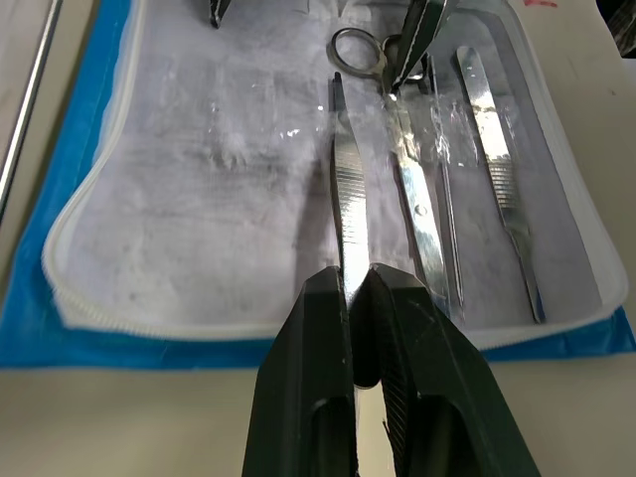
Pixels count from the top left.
Input: Which sits closer to the camera, the point at (202,195) or the point at (451,195), in this frame? Reply in plain English.
Output: Measured from the camera, the closer of the point at (202,195) and the point at (451,195) is the point at (202,195).
Input: Which sits closer to the camera, the point at (271,112) or the point at (160,208), in this frame? Reply in plain English.
Output: Measured from the camera, the closer of the point at (271,112) and the point at (160,208) is the point at (160,208).
Input: Which sits closer to the camera, the point at (23,267) or the point at (613,73), in this frame? Reply in plain English.
Output: Measured from the camera, the closer of the point at (23,267) and the point at (613,73) is the point at (23,267).
Input: Measure how far the point at (202,195) and the point at (127,219) are from each other. I need it in inches. Reply in plain English.
Output: Measured point to point, the point at (202,195) and the point at (127,219) are 0.9 inches apart.
Input: What's the distance between the point at (160,208) and the point at (613,73) (inches)? Reply in plain English.
Output: A string stretched from the point at (160,208) to the point at (613,73) would measure 9.0 inches.
Input: Please give distance of the point at (271,112) from the point at (23,267). I need it in inches. Reply in plain English.
Output: Taking depth into account, the point at (271,112) and the point at (23,267) are 3.5 inches apart.
Input: Work out how far the point at (127,219) is from the camera's viewpoint. I need it in inches. Reply in plain English.
Output: The point at (127,219) sits 4.4 inches from the camera.
